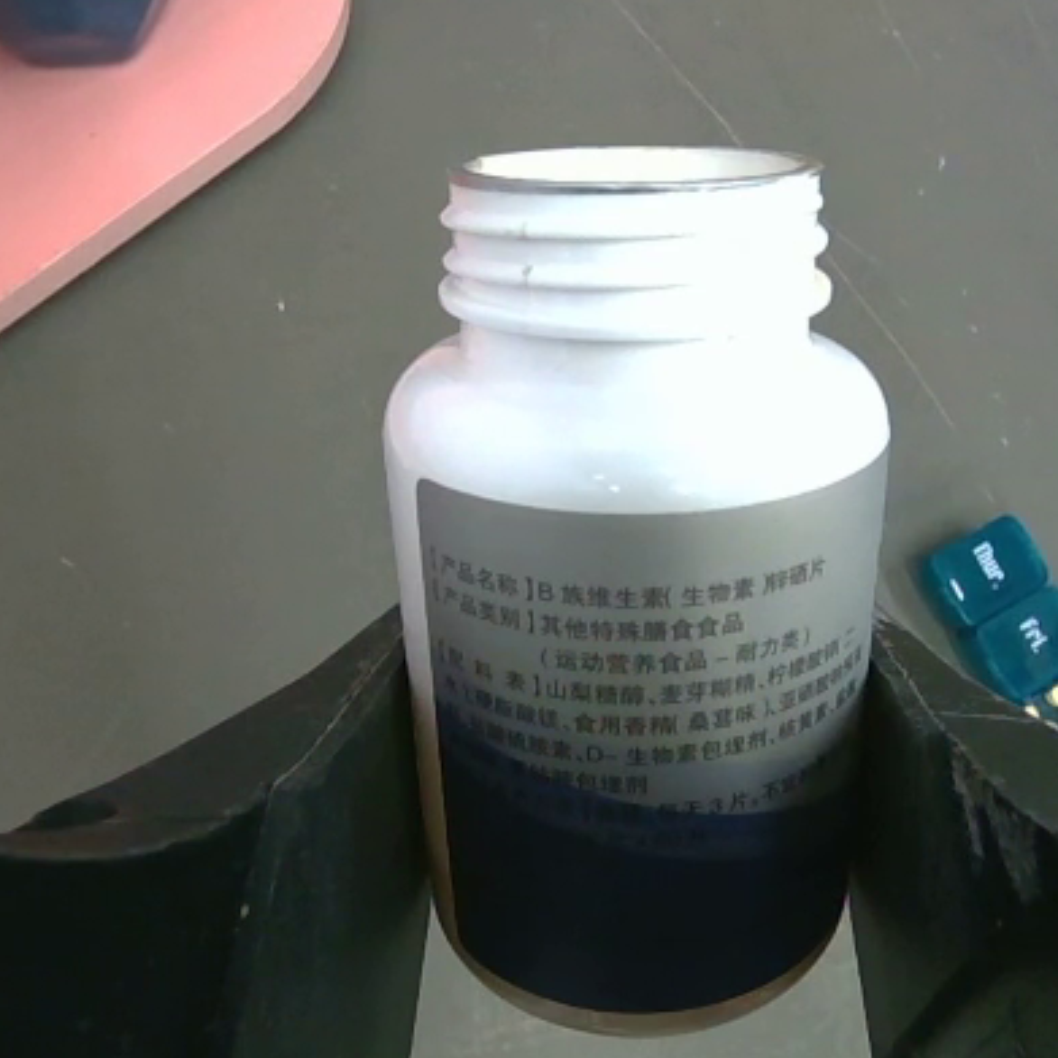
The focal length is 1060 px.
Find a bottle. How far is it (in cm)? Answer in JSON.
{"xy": [634, 464], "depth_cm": 9.2}
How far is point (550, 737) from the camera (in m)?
0.100
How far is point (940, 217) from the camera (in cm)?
44.2
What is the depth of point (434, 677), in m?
0.108
